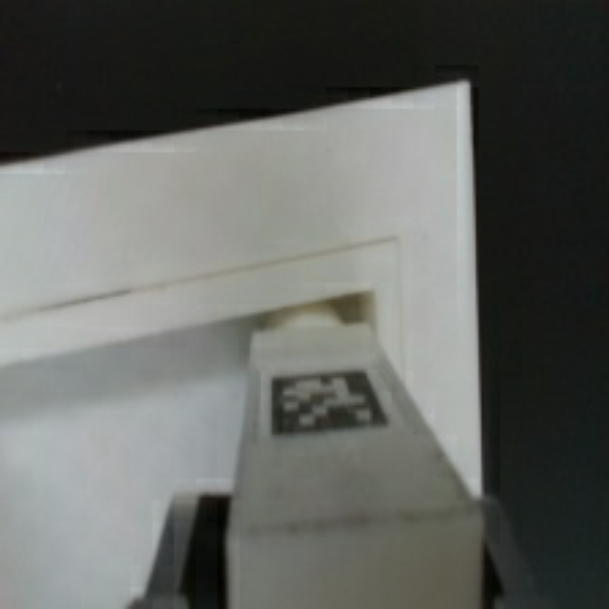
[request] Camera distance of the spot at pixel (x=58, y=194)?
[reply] Approx. 10.6 cm
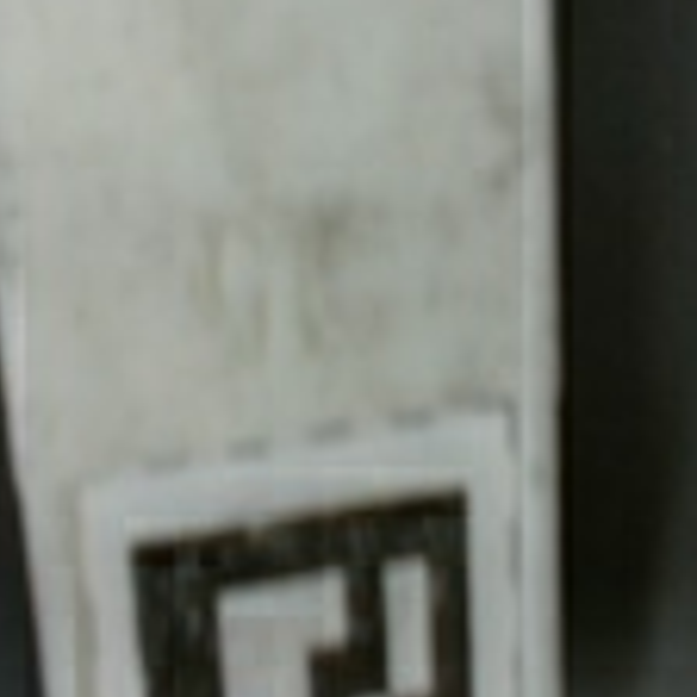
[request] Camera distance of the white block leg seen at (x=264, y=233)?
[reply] Approx. 5.9 cm
